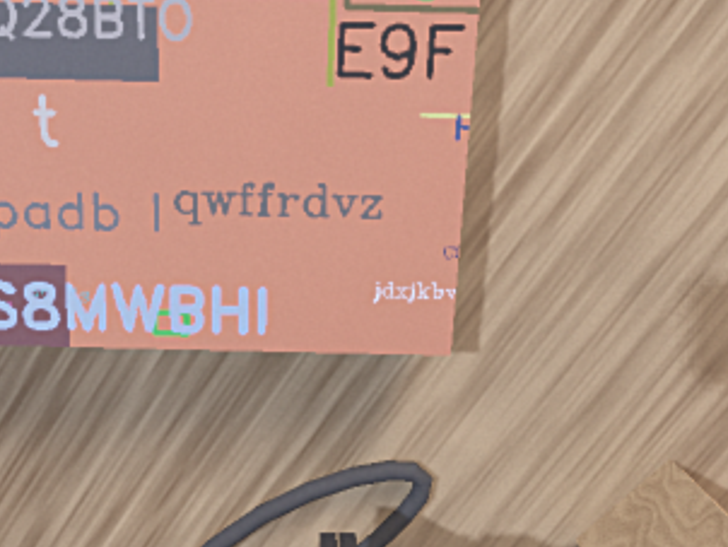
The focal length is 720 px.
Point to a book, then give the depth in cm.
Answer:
(196, 63), 15.0 cm

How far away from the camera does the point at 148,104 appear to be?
15.1cm

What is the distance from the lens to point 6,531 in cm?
19.3

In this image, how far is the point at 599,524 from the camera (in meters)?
0.207

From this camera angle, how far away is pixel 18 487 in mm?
190

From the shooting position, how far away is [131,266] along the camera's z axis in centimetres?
16.0

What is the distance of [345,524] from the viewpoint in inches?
7.95

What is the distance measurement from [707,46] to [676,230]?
0.044m

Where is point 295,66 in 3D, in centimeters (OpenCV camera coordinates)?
(-1.5, -4.4, 15.2)

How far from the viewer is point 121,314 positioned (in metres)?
0.162

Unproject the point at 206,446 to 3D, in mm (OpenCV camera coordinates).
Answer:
(-43, 47, 192)

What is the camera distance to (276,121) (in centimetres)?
15.4
